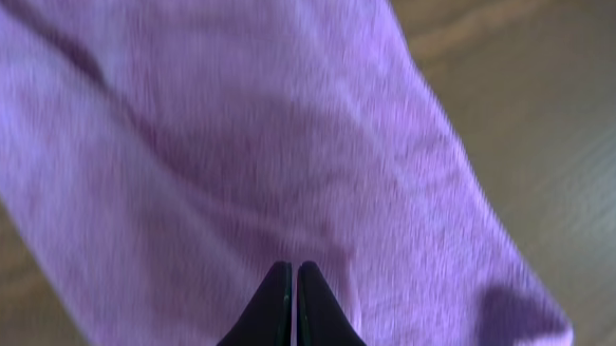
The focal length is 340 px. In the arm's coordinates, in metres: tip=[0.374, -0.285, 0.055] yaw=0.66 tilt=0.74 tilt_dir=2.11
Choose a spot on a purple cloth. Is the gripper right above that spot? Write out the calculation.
Purple cloth: pixel (200, 115)
Spot straight below the gripper: (277, 268)
Gap right in the picture ~ -0.038 m
Gap up in the picture ~ 0.070 m
Picture right, in the arm's axes = (cos(yaw), sin(yaw)) = (cos(0.66), sin(0.66)) = (0.790, 0.613)
Picture up, in the arm's axes = (-sin(yaw), cos(yaw)) = (-0.613, 0.790)
Move = gap right * picture right + gap up * picture up = -0.038 * (0.790, 0.613) + 0.070 * (-0.613, 0.790) = (-0.073, 0.032) m
Goal = tip + move = (0.374, -0.285) + (-0.073, 0.032) = (0.301, -0.253) m
Distance to move = sqrt((-0.073)**2 + 0.032**2) = 0.080 m
Lined up (within 0.02 m)? 0.080 >= 0.02, so no
